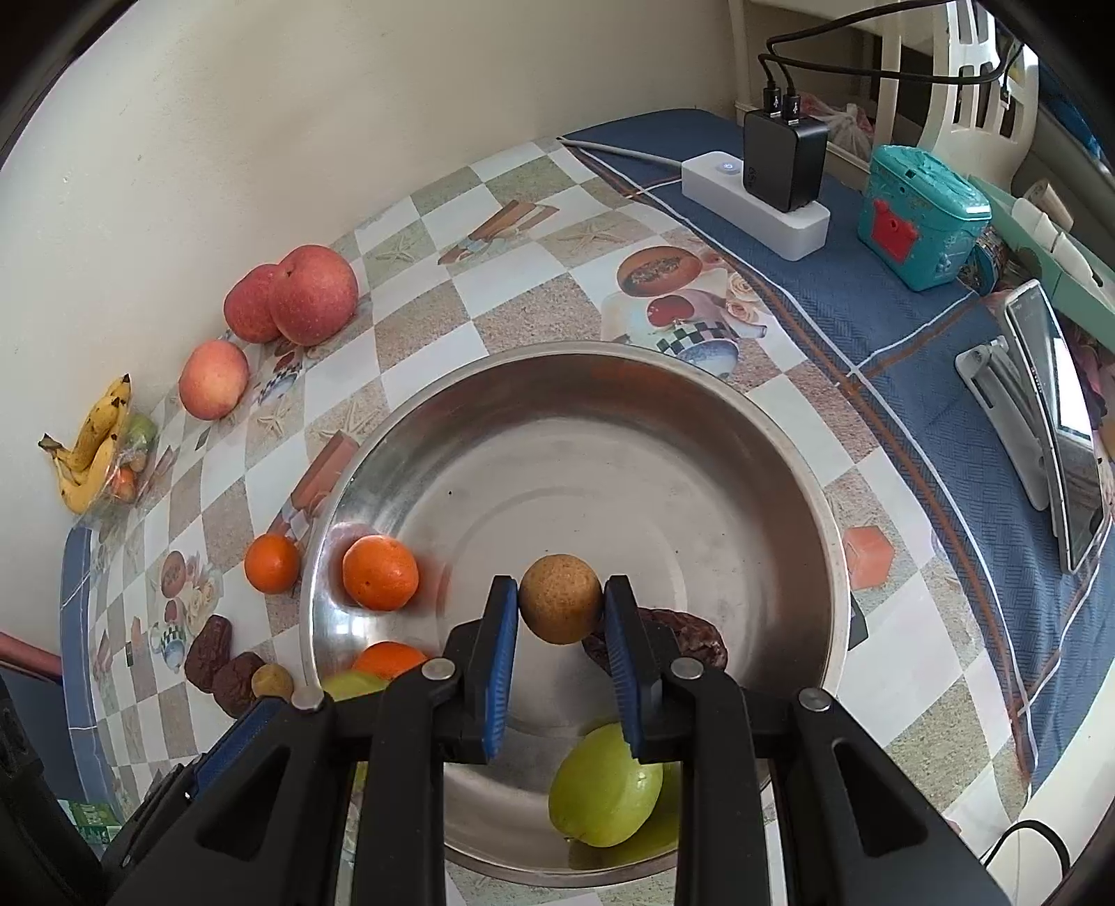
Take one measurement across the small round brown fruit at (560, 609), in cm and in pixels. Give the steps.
Physical size ~ 2.7 cm
Opposite edges: (560, 554), (560, 644)
Apparent size = 644 - 554 = 90 px
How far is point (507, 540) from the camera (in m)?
0.20
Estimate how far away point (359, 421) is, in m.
0.24
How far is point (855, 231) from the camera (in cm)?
22.3
